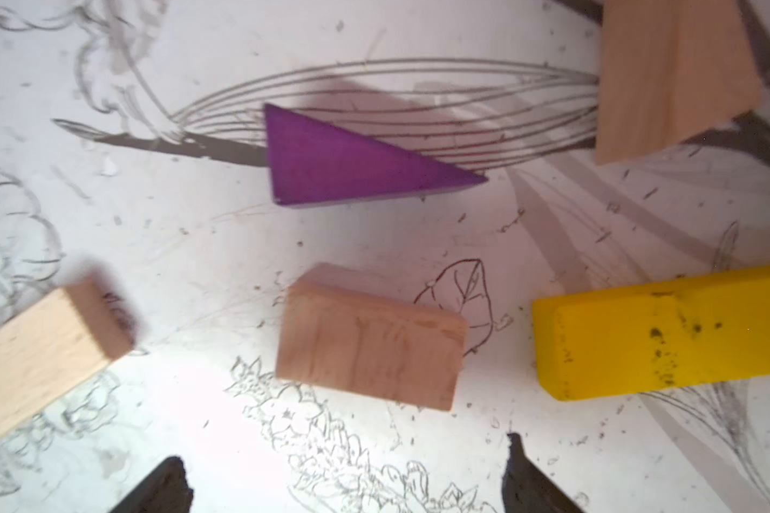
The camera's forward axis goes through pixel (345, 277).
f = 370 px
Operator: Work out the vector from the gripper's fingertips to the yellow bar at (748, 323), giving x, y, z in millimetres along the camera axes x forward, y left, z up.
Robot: 18, -125, 35
